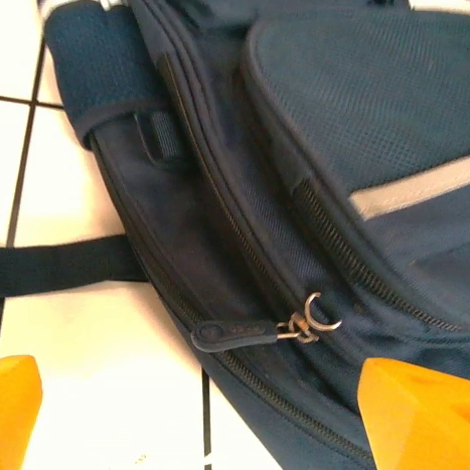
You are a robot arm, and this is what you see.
Question: Gripper's leading side when heading for the black strap at (7, 270), camera view: right or left?
Answer: left

Question: If the gripper slid straight sideways into the black strap at (7, 270), which side of the black strap at (7, 270), as the camera sees it, would not take the hit, left or right?
Answer: left

